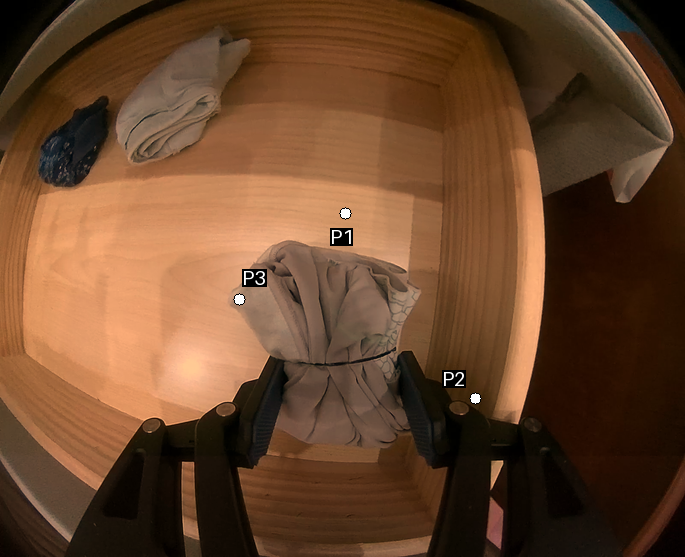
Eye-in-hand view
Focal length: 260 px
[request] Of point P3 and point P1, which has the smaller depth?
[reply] point P3
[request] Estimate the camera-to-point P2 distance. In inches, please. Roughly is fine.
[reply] 4in
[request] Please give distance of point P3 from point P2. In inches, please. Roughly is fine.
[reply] 4in
